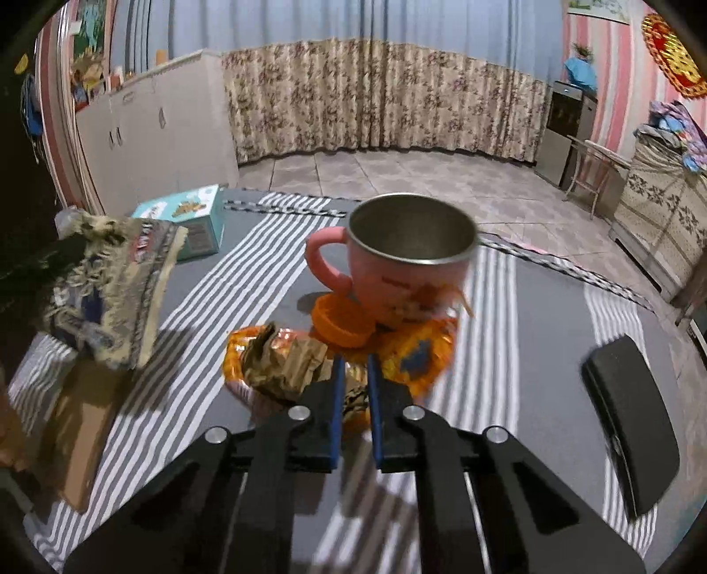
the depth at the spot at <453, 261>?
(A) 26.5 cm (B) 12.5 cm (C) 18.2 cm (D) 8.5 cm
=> B
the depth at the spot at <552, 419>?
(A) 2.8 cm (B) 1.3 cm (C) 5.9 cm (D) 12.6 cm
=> D
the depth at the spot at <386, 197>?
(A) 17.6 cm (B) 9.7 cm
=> A
